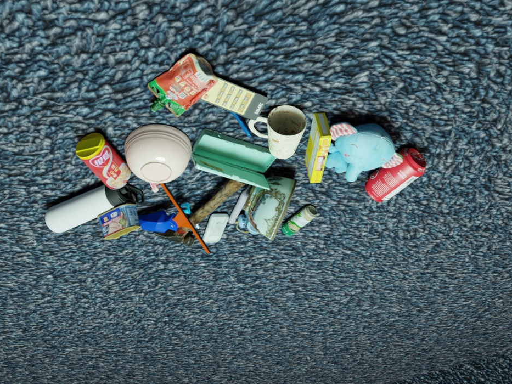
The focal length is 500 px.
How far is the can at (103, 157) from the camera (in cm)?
109.9
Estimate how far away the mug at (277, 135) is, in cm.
107.2
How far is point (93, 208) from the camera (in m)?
1.20
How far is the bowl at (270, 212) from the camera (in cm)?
121.2
